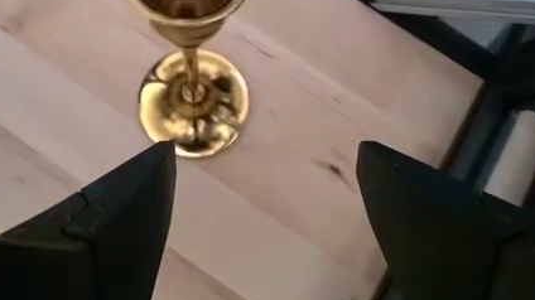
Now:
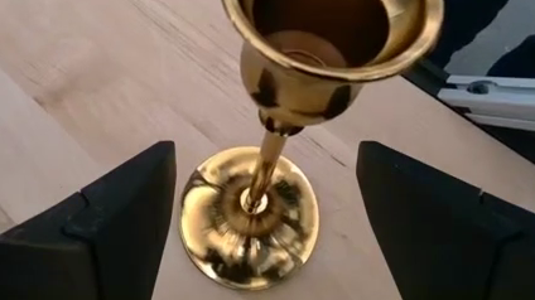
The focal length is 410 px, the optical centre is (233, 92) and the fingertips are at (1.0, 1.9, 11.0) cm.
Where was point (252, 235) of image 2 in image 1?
[197, 117]
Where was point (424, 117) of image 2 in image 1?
[337, 9]
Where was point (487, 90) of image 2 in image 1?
out of view
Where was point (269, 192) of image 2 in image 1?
[206, 84]
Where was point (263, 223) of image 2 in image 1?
[203, 107]
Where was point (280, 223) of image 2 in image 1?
[216, 105]
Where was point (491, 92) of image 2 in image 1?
out of view
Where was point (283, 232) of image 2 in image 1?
[219, 111]
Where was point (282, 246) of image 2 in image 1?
[221, 121]
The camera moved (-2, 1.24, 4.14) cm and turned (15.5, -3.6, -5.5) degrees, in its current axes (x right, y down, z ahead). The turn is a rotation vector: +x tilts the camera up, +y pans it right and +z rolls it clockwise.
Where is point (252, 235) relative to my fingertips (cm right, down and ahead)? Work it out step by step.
Match in image 1: (197, 117)
Lens distortion: small
Corrected for the turn = (197, 117) rotated by (-15.5, 3.6, 5.5) degrees = (214, 230)
Parallax in x = 214 − 252 = -38 px
Pixels from centre = 214 − 233 = -19 px
Depth = (focal length × move right − pixels from centre × move ahead) / parallax = (410 × (-2) − (-19) × 4.14) / (-38) = (-820 − (-78.66)) / (-38) = -741.34 / (-38) = 19.5 cm
Right of the camera = (x − centre x) × depth / focal length = (252 − 233) × 19.5 / 410 = 0.9 cm
Down from the camera = (y − centre y) × depth / focal length = (235 − 92) × 19.5 / 410 = 6.8 cm
Offset = (right, down, depth) − fingertips = (0.9, 6.8, 19.5) − (1.0, 1.9, 11.0) = (-0.1, 4.9, 8.5) cm
Would closing now pinch that exact spot? no
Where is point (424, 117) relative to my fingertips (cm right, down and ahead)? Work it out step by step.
Match in image 1: (337, 9)
Lens distortion: small
Corrected for the turn = (337, 9) rotated by (-15.5, 3.6, 5.5) degrees = (365, 132)
Parallax in x = 365 − 424 = -59 px
Pixels from centre = 365 − 233 = 132 px
Depth = (focal length × move right − pixels from centre × move ahead) / parallax = (410 × (-2) − 132 × 4.14) / (-59) = (-820 − 546.48) / (-59) = -1366.48 / (-59) = 23.2 cm
Right of the camera = (x − centre x) × depth / focal length = (424 − 233) × 23.2 / 410 = 10.8 cm
Down from the camera = (y − centre y) × depth / focal length = (117 − 92) × 23.2 / 410 = 1.4 cm
Offset = (right, down, depth) − fingertips = (10.8, 1.4, 23.2) − (1.0, 1.9, 11.0) = (9.8, -0.5, 12.2) cm
Would closing now pinch that exact spot? no
